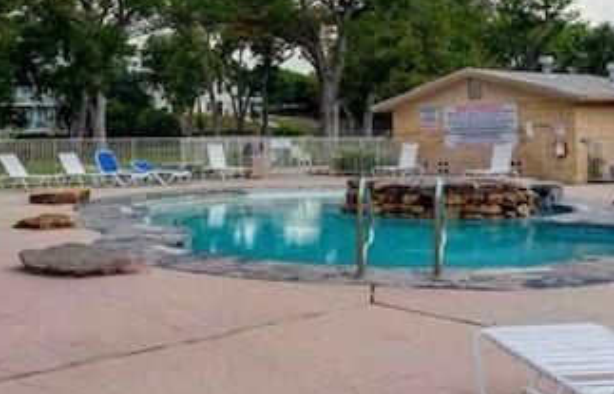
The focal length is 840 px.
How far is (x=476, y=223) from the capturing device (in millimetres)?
12659

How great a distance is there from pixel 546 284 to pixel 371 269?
1.39m

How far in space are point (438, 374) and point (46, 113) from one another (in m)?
40.0

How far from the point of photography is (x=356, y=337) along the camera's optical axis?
4.64 m

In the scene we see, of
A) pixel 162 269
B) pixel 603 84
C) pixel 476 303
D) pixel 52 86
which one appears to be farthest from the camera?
pixel 52 86

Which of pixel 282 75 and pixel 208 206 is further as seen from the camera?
pixel 282 75

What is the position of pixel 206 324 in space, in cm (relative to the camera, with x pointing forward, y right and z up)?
(488, -59, -73)

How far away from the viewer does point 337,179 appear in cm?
1886

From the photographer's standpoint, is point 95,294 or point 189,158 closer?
point 95,294

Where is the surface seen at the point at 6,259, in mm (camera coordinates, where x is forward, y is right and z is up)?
(7160, -2601, -543)

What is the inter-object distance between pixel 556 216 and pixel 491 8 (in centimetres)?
2385

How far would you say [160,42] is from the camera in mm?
33406

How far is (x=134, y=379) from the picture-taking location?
3782mm

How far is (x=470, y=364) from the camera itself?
414 centimetres

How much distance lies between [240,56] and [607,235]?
27.7 m

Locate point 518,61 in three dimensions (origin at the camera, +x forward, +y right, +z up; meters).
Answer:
(35.75, 8.94, 5.76)

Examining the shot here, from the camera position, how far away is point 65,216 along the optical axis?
395 inches

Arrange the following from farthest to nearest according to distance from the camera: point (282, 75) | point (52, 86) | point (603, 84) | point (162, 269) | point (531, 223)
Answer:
1. point (282, 75)
2. point (52, 86)
3. point (603, 84)
4. point (531, 223)
5. point (162, 269)

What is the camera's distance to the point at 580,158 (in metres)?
17.9

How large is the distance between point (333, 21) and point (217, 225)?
18391 mm

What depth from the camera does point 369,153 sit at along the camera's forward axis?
21.1 metres

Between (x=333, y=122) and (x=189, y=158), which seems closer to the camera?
(x=189, y=158)

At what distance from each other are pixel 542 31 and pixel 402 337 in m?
32.4
